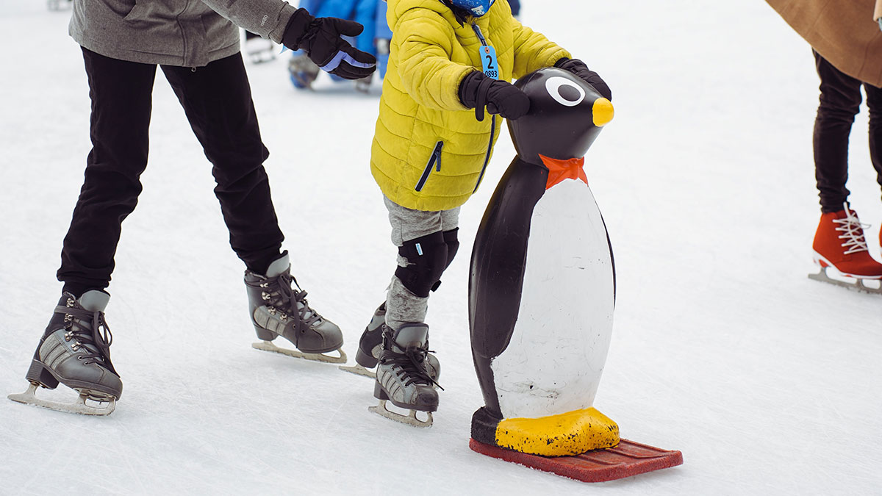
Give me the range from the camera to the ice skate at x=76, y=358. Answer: 3.03 meters
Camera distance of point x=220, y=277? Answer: 4.08 meters
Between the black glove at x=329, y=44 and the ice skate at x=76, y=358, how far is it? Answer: 0.90 meters
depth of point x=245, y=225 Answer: 3.35 meters
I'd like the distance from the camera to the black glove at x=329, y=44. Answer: 2.86 meters
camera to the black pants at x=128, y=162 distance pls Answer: 3.03 meters
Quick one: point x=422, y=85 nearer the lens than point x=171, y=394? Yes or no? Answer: yes
